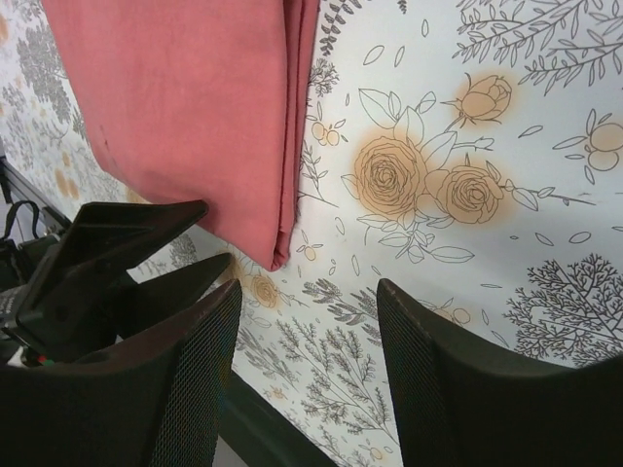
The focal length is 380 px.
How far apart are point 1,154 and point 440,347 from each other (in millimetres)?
878

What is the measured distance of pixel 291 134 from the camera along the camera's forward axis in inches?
8.32

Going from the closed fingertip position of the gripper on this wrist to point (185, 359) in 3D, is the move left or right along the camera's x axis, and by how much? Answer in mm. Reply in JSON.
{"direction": "left", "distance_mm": 27}

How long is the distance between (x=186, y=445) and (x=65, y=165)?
51.4cm

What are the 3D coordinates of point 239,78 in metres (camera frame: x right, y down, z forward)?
(-0.040, -0.088, 0.211)

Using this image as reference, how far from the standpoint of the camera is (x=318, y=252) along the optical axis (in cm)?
23.9

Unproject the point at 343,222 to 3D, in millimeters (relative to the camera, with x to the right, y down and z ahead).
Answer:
(18, -9, 219)

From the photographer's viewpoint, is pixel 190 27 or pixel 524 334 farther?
pixel 190 27

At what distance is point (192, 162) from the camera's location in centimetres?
26.1

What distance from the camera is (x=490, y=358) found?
0.243 feet

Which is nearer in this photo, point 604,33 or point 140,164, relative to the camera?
point 604,33

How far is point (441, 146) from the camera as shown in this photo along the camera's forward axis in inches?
6.65

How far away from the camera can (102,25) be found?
0.268 meters

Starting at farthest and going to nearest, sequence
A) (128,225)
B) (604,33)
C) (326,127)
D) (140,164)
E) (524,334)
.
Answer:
(140,164) > (128,225) > (326,127) > (524,334) > (604,33)

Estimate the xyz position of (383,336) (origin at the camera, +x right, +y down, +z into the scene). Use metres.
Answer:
(0.026, 0.035, 0.137)

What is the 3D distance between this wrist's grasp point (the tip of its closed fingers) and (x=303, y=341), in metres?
0.140

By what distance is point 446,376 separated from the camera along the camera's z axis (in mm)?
72

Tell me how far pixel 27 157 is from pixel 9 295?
0.474 meters

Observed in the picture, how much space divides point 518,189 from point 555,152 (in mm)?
19

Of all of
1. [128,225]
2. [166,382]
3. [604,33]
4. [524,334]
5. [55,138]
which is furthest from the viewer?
[55,138]

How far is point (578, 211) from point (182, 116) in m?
0.225

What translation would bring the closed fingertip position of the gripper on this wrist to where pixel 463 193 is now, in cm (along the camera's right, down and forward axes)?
(6.9, -3.9, 2.0)

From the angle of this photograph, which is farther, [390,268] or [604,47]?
[390,268]

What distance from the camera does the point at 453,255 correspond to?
18.1cm

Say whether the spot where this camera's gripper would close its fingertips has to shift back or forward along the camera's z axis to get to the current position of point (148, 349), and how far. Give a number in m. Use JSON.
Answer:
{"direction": "back", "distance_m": 0.069}

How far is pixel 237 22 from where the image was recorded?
0.652 feet

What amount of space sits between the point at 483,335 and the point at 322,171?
11.9 cm
